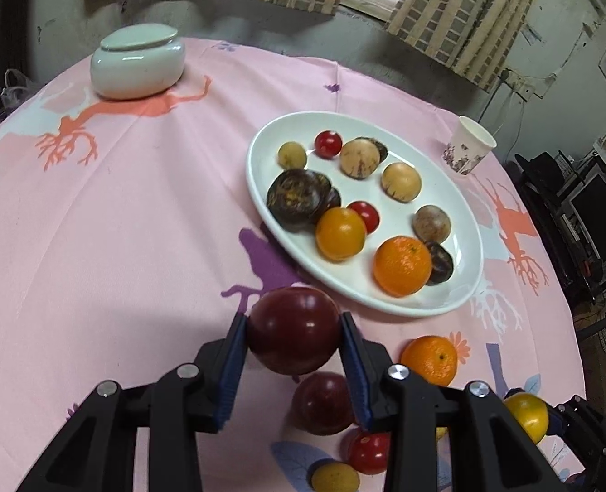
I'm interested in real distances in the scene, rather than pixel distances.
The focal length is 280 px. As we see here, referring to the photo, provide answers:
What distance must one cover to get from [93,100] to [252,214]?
29.0cm

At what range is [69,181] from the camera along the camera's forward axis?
178mm

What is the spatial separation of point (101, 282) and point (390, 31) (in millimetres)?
925

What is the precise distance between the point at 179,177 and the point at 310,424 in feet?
0.70

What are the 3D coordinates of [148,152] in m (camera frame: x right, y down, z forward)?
(-0.146, -0.090, 0.226)

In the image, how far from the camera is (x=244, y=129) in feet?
0.94

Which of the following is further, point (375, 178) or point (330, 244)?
point (375, 178)

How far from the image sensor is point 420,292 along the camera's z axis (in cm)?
22.1

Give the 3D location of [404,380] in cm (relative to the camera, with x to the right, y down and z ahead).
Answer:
(3.1, 4.0, 7.3)

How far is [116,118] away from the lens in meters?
0.24

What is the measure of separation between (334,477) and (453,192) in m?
0.32

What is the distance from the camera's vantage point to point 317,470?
12.5 cm

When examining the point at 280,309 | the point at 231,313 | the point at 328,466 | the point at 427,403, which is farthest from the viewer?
the point at 231,313

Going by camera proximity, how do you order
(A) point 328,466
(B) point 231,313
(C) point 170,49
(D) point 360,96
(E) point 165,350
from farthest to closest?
1. (D) point 360,96
2. (C) point 170,49
3. (B) point 231,313
4. (E) point 165,350
5. (A) point 328,466

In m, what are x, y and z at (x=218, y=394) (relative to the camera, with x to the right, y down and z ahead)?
(-0.024, 0.043, 0.070)

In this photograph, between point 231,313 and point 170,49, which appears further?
point 170,49

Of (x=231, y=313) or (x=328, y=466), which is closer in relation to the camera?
(x=328, y=466)

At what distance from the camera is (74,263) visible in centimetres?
14.8

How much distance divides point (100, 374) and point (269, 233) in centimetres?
15.5

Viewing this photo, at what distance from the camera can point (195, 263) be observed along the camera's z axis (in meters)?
0.18

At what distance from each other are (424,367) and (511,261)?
0.841 ft

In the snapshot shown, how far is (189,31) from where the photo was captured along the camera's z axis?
697 millimetres

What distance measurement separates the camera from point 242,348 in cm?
10.3
